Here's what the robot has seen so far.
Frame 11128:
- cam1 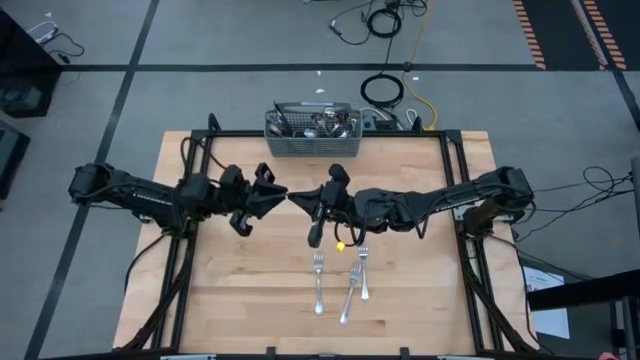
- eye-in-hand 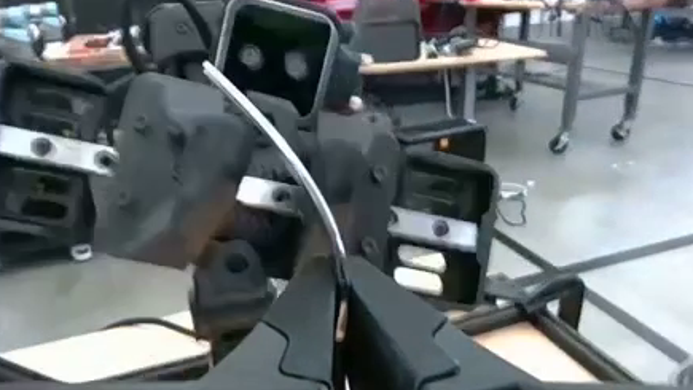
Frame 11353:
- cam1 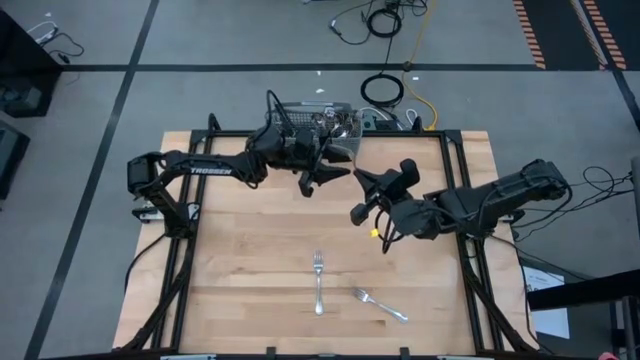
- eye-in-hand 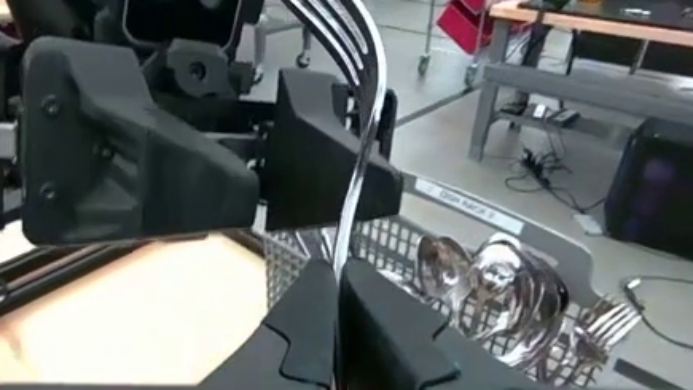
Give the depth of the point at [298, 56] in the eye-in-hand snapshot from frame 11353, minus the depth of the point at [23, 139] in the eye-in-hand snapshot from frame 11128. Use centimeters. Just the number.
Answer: 395.7
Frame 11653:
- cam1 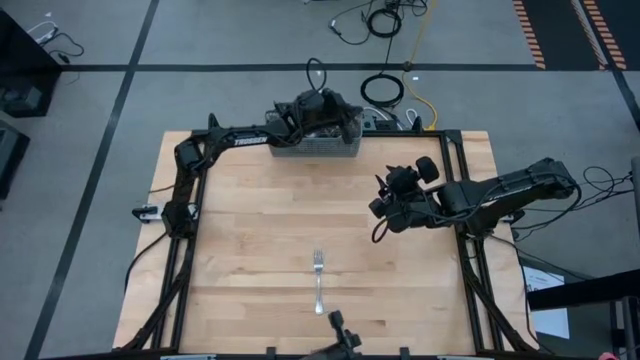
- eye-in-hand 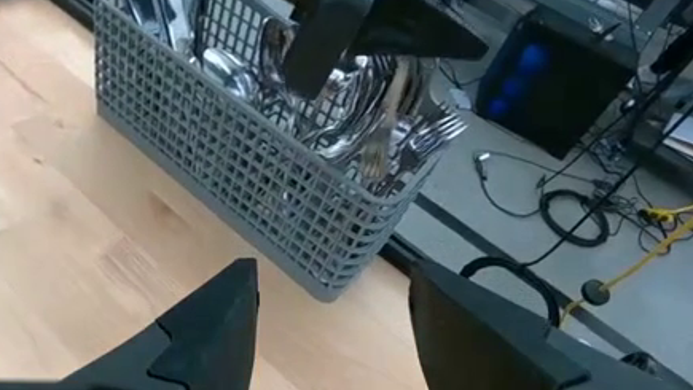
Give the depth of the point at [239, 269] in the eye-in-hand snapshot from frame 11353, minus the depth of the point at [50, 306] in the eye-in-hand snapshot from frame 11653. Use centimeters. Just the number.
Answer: 31.7
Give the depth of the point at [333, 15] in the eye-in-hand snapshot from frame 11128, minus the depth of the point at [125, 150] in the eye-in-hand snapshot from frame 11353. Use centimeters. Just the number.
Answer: 8.3
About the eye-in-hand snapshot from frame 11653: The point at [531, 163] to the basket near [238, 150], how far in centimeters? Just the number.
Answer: 209.5
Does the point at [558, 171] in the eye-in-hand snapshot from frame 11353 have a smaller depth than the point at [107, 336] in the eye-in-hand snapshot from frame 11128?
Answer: No.
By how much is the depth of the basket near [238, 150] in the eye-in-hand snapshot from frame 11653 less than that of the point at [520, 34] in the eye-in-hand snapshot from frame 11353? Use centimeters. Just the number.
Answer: 254.9
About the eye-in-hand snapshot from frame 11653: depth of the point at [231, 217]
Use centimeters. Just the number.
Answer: 44.9
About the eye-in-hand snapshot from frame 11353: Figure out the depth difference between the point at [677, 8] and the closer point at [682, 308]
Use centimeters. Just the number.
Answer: 50.2
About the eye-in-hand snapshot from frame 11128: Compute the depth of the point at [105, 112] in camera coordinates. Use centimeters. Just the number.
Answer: 17.8
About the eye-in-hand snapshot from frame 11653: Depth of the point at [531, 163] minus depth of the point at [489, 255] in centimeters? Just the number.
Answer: 50.3
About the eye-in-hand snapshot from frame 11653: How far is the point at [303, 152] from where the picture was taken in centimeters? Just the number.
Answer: 36.1
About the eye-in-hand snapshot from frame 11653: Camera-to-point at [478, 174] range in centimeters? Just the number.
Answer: 212.0
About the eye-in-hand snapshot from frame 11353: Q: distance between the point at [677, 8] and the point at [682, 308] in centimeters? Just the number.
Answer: 138.2
